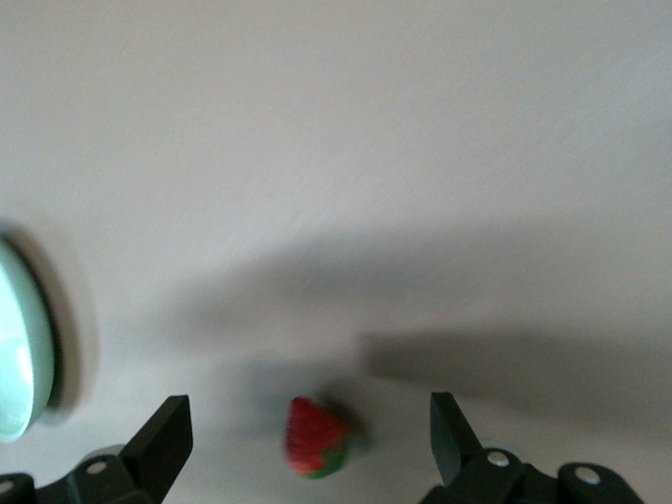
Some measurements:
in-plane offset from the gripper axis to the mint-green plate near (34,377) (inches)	left 9 / down 2
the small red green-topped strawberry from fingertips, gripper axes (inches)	right 0 / down 1 / forward 1
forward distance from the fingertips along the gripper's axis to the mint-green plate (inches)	5
